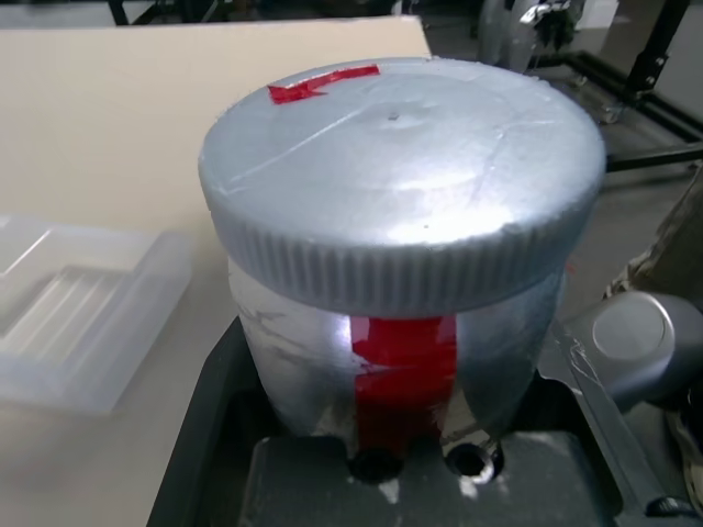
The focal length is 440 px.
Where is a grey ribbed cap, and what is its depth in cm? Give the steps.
Pixel: (425, 189)
Opposite edges: (202, 187), (598, 187)
Apparent size = 598 - 202 = 396 px
Real size ≈ 5.2 cm
Depth = focal length * real size / apparent size = 440 * 5.2 / 396 = 5.8 cm
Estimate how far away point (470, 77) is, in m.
0.077
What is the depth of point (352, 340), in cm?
6.0
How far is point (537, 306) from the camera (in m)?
0.064
